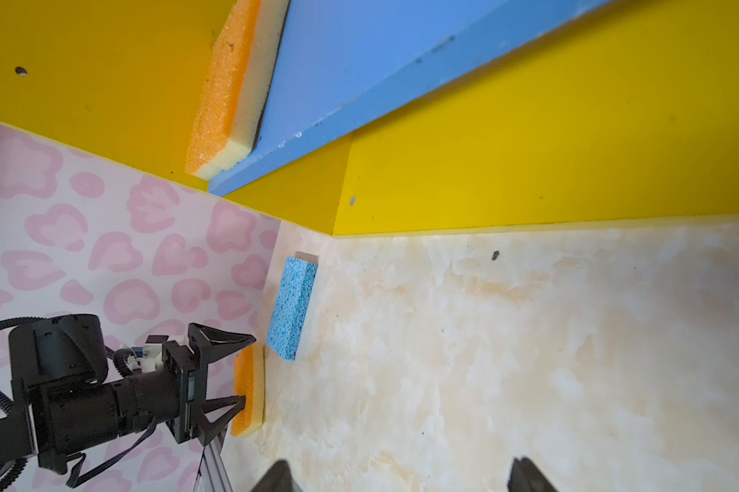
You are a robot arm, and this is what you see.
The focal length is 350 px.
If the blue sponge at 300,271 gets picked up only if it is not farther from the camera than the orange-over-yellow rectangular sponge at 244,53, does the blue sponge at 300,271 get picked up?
No
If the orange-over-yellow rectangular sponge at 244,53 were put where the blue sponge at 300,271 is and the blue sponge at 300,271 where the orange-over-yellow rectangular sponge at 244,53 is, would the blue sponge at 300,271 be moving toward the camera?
Yes
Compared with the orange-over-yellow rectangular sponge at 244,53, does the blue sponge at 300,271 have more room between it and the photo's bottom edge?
No
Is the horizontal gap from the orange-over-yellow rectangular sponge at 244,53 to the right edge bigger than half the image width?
Yes
